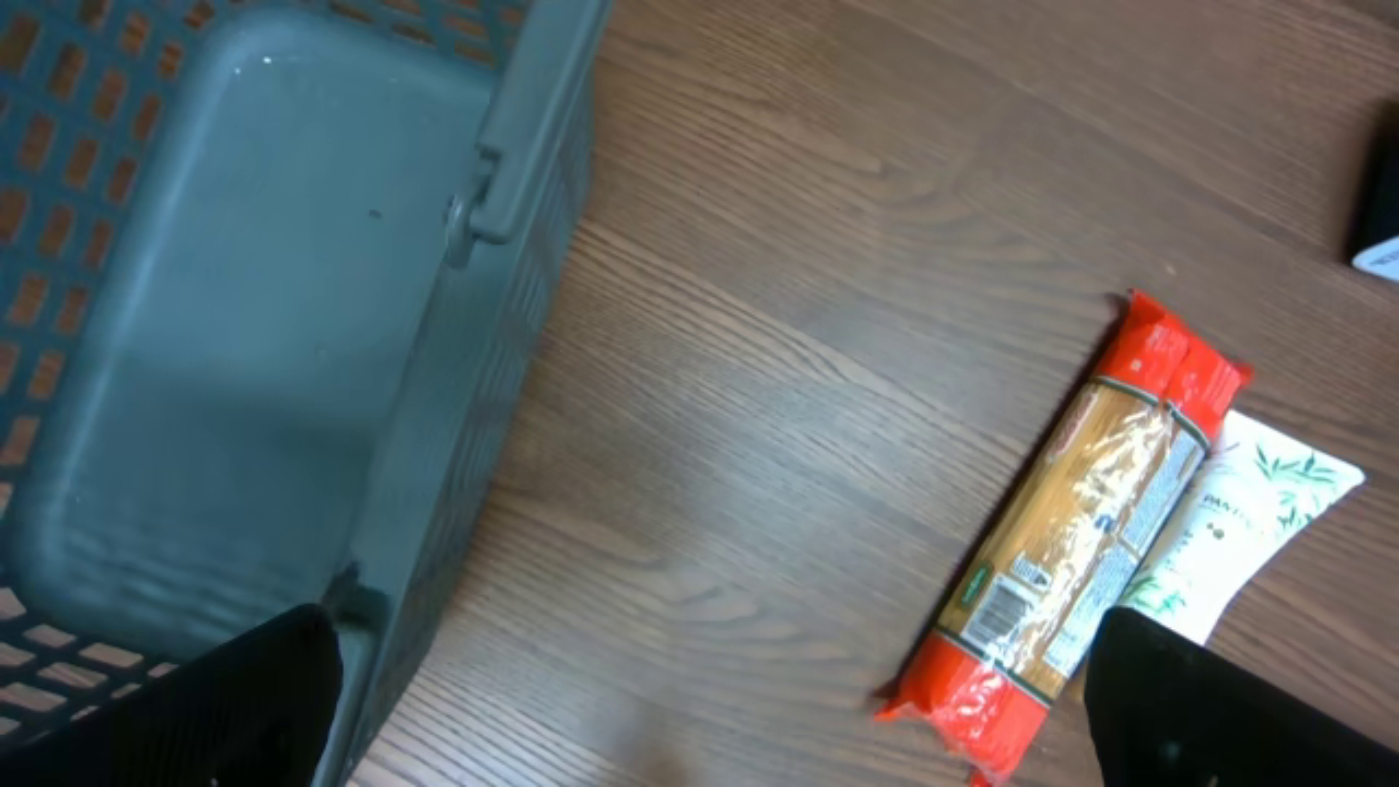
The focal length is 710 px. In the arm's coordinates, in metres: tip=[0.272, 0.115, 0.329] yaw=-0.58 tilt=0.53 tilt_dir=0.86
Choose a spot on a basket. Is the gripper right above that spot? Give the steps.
Basket: at (294, 171)
Spot straight below the gripper: (657, 491)
Offset right in the picture ≈ -0.218 m
Offset up in the picture ≈ 0.186 m
Picture right, in the arm's axes = (cos(yaw), sin(yaw)) = (cos(-0.58), sin(-0.58)) = (0.836, -0.548)
Picture up, in the arm's axes = (-sin(yaw), cos(yaw)) = (0.548, 0.836)
Move = offset right × picture right + offset up × picture up = -0.218 × (0.836, -0.548) + 0.186 × (0.548, 0.836) = (-0.080, 0.275) m
New position = tip + move = (0.272, 0.115) + (-0.080, 0.275) = (0.192, 0.390) m
Distance to move = √((-0.080)² + 0.275²) = 0.286 m
Lined up (within 0.02 m)? 0.286 ≥ 0.02, so no
